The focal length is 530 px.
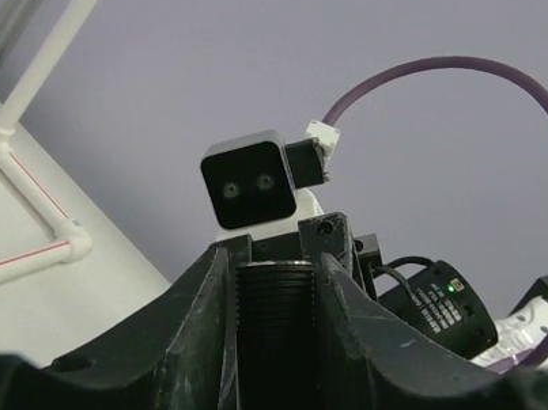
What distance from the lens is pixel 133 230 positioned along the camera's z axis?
84.8cm

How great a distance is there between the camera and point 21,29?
860 mm

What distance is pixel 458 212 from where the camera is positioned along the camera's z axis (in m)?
0.71

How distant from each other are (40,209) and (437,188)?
1.720ft

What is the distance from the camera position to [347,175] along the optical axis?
29.34 inches

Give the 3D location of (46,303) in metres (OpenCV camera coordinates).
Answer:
(-0.255, 0.111, 0.591)

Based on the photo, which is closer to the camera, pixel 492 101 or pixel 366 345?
pixel 366 345

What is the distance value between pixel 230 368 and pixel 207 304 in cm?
2.5

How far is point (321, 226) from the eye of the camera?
0.764ft

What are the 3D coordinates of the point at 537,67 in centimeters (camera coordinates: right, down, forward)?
(32.7, -17.1, 65.8)

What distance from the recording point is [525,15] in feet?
2.14

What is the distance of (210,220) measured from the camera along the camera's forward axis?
2.649 ft

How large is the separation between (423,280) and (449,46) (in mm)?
478

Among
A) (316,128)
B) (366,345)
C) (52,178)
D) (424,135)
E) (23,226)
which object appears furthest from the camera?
(52,178)

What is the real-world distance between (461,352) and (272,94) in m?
0.54

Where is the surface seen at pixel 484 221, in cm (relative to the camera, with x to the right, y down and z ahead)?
(27.8, 2.2, 70.5)

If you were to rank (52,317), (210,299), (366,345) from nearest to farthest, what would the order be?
(366,345) → (210,299) → (52,317)

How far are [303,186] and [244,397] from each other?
0.518 feet

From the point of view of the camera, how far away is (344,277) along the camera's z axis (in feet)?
0.40

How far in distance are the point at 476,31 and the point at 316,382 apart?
25.79 inches

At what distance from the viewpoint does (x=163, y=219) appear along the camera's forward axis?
0.83 m

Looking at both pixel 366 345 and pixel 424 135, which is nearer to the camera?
pixel 366 345
